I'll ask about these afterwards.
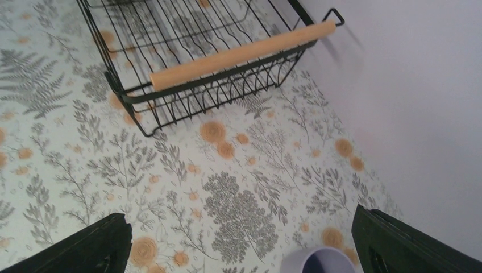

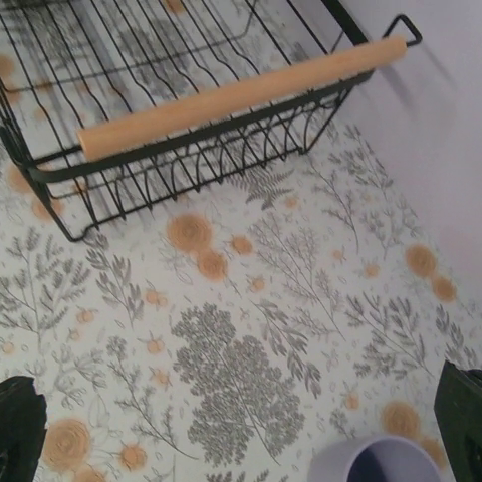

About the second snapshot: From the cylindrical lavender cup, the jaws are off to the left as seen in the photo.
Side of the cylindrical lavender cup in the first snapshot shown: right.
